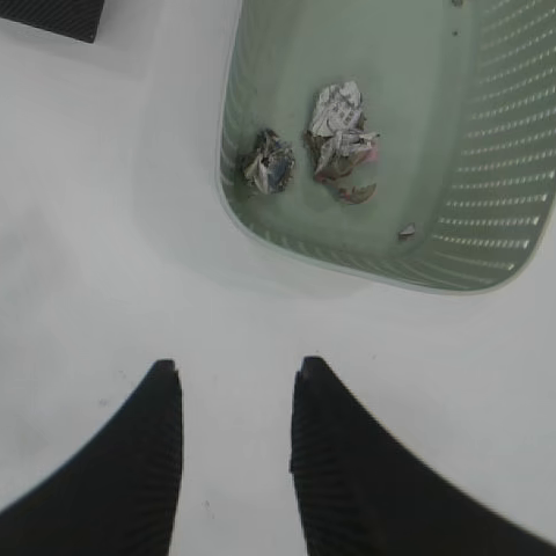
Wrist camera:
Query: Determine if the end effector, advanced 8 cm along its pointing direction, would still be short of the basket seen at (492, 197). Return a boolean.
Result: true
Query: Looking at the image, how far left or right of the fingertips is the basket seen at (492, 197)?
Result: right by 13.7 cm
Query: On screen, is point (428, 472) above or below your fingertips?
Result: below
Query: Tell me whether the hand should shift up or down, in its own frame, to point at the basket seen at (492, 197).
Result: down
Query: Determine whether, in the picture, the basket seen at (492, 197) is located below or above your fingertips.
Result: above
